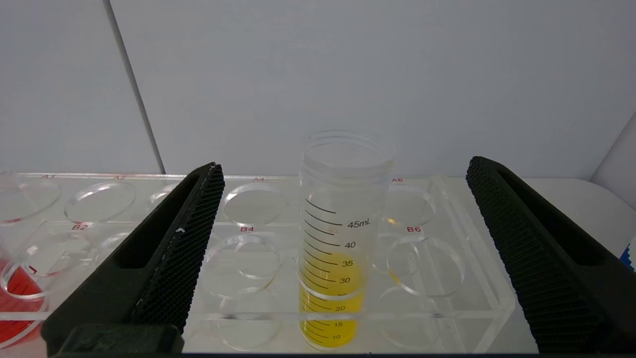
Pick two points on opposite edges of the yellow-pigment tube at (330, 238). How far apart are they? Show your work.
True size ≈ 2.6 cm
Edges: (301, 232), (374, 249)
Size in pixels = √((374 − 301)² + (249 − 232)²) = 75 px
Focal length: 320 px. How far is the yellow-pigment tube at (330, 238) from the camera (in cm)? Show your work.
Depth = focal length × true size / size in pixels = 320 × 2.6 / 75 = 11.1 cm
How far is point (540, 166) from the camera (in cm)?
29.7
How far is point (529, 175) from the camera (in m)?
0.30
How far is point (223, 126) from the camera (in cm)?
26.4
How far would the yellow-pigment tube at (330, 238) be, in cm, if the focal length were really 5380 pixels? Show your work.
Depth = focal length × true size / size in pixels = 5380 × 2.6 / 75 = 186.5 cm
